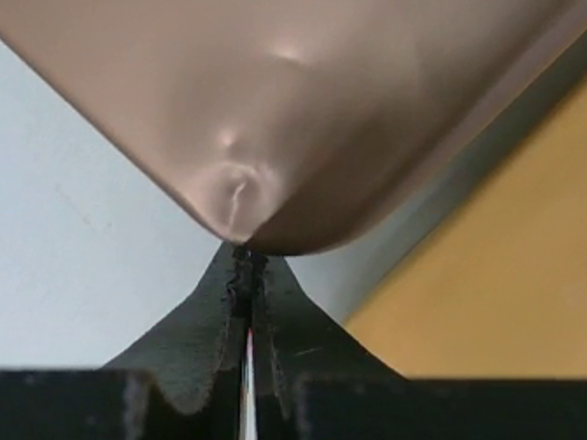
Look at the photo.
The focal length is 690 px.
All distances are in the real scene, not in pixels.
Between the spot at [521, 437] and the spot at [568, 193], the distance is thirteen centimetres.
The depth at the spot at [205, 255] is eighteen centimetres.
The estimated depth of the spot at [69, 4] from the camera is eleven centimetres.
